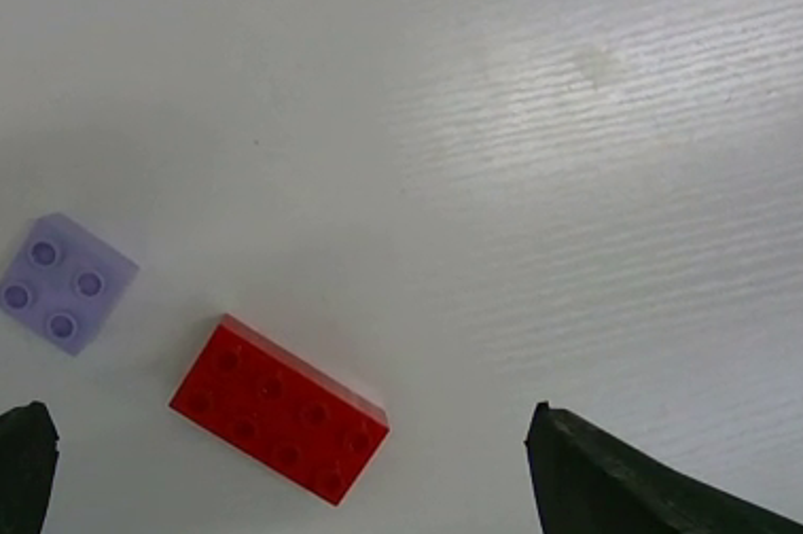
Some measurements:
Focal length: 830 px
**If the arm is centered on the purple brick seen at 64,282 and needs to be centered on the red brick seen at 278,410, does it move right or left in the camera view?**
right

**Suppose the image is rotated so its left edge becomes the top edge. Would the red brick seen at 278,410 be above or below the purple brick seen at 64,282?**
below

